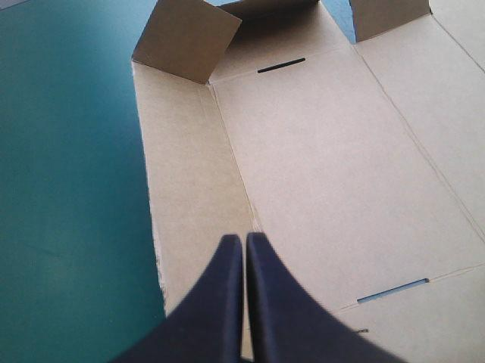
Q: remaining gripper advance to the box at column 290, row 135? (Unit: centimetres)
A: 26.7
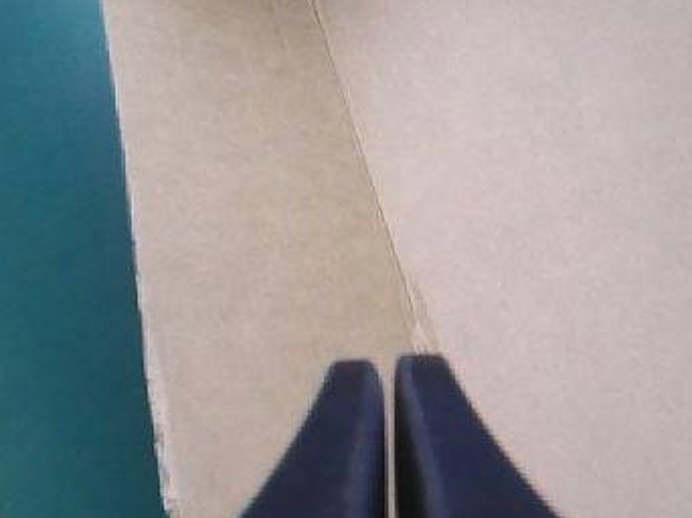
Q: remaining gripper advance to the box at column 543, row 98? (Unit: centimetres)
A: 26.4
